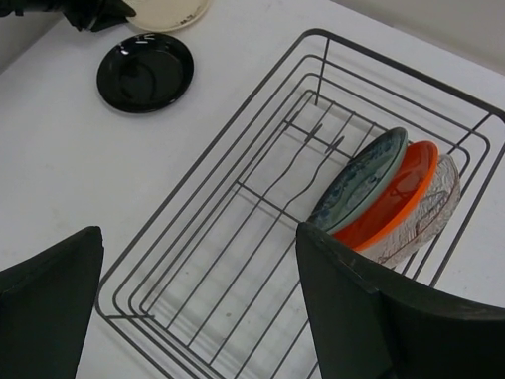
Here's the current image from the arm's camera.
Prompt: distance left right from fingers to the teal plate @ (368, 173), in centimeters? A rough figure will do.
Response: 19 cm right

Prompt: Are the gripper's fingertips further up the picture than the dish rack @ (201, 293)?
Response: yes

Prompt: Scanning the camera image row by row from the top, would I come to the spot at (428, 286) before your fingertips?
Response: no

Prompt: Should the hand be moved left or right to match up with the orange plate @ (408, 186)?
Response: right

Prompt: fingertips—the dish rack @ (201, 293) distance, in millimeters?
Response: 340 mm

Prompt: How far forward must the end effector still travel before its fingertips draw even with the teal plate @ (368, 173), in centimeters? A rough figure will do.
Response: 22 cm

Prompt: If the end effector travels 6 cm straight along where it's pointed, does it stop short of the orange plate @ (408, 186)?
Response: yes

